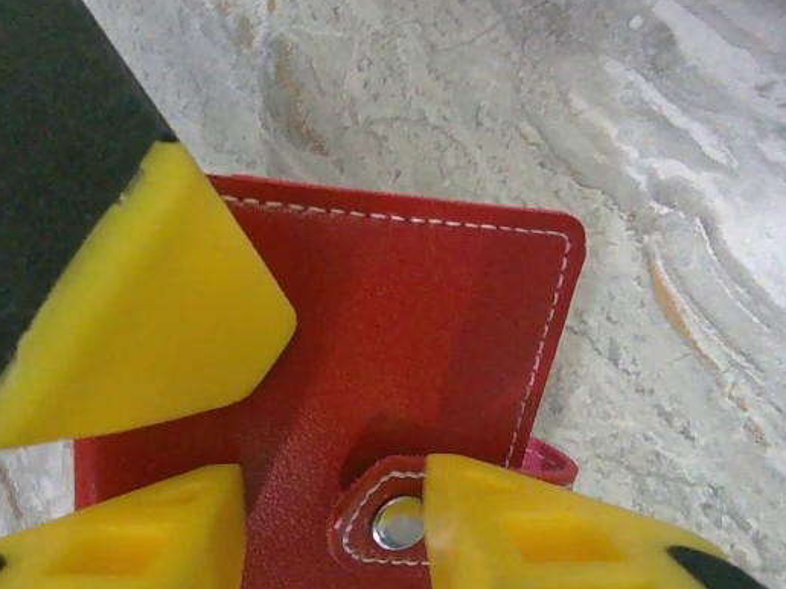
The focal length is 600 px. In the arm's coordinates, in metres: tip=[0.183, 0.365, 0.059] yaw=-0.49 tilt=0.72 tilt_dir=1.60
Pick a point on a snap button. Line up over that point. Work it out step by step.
Snap button: at (399, 522)
Going straight down, the gripper lands at: (334, 487)
Error right in the picture ≈ 0.010 m
Error up in the picture ≈ -0.006 m
Picture right, in the arm's axes = (cos(yaw), sin(yaw)) = (cos(-0.49), sin(-0.49)) = (0.882, -0.471)
Picture up, in the arm's axes = (-sin(yaw), cos(yaw)) = (0.471, 0.882)
Move = error right × picture right + error up × picture up = 0.010 × (0.882, -0.471) + (-0.006) × (0.471, 0.882) = (0.006, -0.010) m
Target = tip + move = (0.183, 0.365) + (0.006, -0.010) = (0.189, 0.355) m
Length of the move = √(0.006² + (-0.010)²) = 0.012 m
Lined up before the move (within 0.02 m)? 0.012 < 0.02, so yes
